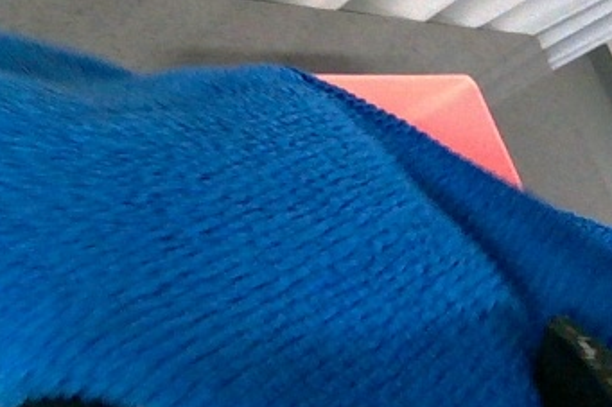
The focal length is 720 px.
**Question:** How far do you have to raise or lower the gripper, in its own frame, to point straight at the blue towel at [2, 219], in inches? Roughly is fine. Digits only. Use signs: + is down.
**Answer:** -1

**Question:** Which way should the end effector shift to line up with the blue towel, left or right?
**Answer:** left

